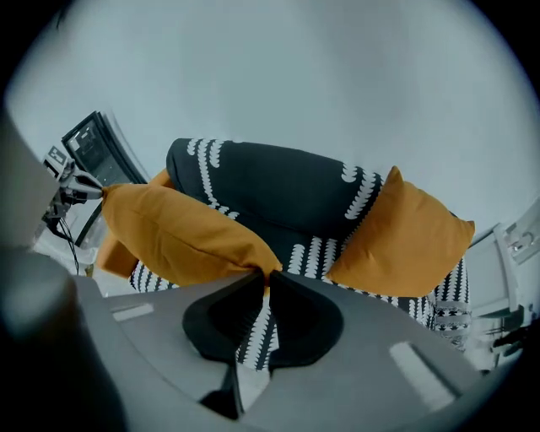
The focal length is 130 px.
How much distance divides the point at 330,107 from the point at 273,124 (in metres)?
0.171

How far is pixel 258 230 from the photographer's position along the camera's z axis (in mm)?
539

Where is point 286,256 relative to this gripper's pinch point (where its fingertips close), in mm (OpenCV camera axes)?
(72, 110, 363)

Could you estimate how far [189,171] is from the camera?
0.502m

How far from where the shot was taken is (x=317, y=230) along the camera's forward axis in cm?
50.4

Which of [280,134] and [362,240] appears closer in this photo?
[362,240]

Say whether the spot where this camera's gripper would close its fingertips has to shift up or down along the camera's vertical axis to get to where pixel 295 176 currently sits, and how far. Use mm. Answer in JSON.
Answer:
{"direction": "up", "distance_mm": 169}

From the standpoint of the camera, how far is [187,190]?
0.576m

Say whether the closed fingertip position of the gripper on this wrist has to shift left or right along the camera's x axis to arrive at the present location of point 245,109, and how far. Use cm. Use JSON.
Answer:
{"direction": "left", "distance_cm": 6.5}

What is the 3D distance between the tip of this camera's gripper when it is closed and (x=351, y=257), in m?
0.362

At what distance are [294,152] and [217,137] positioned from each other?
0.303 metres

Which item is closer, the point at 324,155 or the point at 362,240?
the point at 362,240

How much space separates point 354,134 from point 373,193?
0.618 feet

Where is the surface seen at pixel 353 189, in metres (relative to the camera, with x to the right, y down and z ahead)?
(0.259, -0.074, 0.351)

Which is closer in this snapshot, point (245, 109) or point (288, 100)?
point (288, 100)

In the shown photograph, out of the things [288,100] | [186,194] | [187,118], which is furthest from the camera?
[186,194]

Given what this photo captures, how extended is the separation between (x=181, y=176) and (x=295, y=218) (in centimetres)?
56.1

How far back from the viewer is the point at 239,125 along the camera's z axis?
0.377 meters

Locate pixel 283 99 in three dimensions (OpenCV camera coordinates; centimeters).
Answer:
(4.0, -31.2, 28.3)

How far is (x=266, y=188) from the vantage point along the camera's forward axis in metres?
0.454

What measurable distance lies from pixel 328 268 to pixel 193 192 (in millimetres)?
691

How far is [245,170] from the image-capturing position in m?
0.435

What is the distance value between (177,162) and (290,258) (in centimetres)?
64.6

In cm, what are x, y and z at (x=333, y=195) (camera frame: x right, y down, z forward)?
(20.7, -5.8, 38.4)

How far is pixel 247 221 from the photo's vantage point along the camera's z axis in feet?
1.857

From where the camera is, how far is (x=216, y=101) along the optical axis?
12.74 inches

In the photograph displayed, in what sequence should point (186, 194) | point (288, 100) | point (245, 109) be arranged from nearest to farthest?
point (288, 100) < point (245, 109) < point (186, 194)
